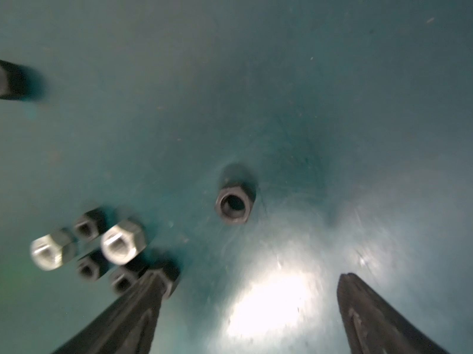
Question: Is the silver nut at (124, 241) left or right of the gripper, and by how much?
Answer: 82 mm to the left

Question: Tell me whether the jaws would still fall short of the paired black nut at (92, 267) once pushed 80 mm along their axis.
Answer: no

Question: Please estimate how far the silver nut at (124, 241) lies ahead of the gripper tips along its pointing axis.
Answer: ~40 mm

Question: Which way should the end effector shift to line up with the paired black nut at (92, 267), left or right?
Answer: left

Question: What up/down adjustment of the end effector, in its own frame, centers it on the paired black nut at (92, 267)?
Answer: 34 mm down

